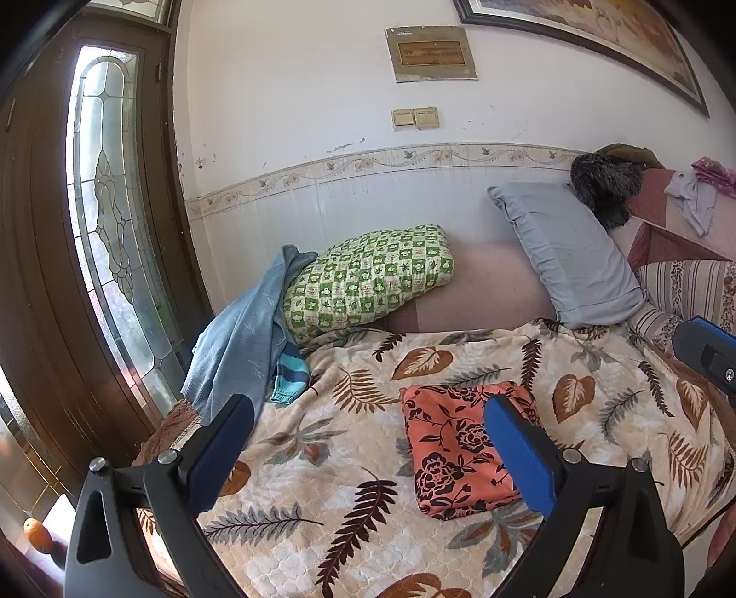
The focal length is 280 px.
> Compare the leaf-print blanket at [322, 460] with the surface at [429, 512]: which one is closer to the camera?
the surface at [429, 512]
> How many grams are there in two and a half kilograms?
2,500 grams
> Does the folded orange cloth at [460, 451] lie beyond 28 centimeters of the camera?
yes
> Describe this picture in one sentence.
Two black and blue gripper arms are in front of a bed or couch covered with a leaf-print blanket, with pillows and several cloths on it, beside a dark-framed door with decorative glass.
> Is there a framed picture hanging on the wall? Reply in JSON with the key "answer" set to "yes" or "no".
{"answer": "yes"}
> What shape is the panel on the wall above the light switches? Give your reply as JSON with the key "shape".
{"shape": "rectangular"}
